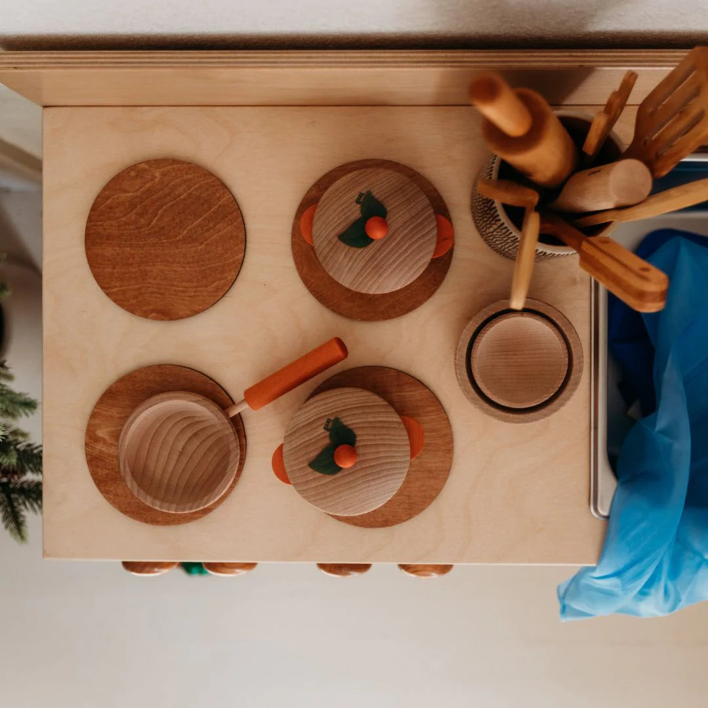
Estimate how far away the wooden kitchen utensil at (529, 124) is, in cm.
41.9
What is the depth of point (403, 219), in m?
0.578
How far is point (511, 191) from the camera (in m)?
0.467
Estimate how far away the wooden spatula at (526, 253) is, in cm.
43.6
